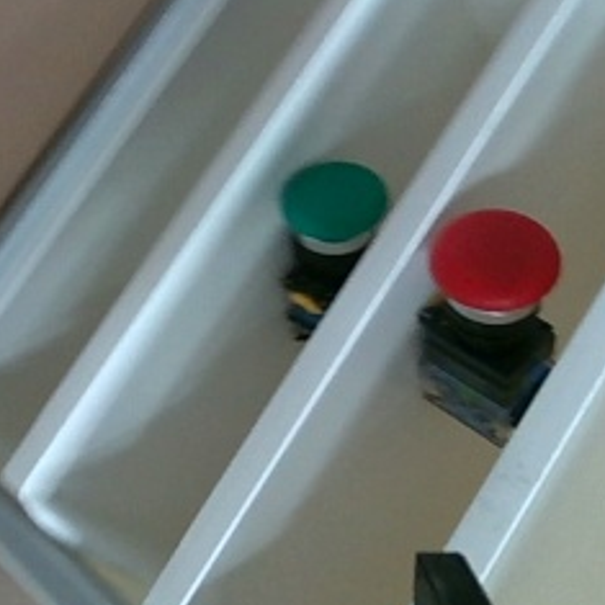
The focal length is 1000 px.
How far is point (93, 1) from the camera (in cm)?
38.7
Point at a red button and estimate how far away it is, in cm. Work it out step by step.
Location: (498, 261)
Opposite edges: (431, 262), (559, 262)
Size in pixels = 559 − 431 = 128 px
Actual size ≈ 3.7 cm
Distance from the camera = focal length × actual size / size in pixels = 1000 × 3.7 / 128 = 28.9 cm
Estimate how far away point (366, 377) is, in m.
0.317
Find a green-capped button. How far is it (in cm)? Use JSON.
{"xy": [338, 196], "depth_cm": 36.2}
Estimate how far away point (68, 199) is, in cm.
38.8
